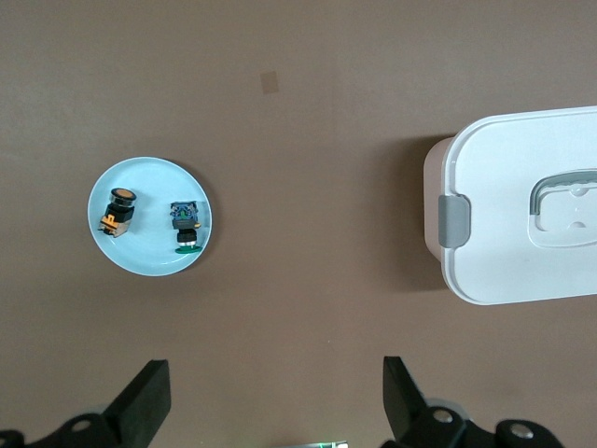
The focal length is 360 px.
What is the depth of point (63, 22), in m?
0.497
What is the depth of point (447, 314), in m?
0.630
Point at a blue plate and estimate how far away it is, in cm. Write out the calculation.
Location: (144, 251)
Edges: (149, 157), (149, 275)
Span in pixels = 275 - 157 = 118 px
Real span ≈ 18.4 cm
Distance = focal length × real span / span in pixels = 360 × 18.4 / 118 = 56.1 cm
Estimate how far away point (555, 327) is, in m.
0.649
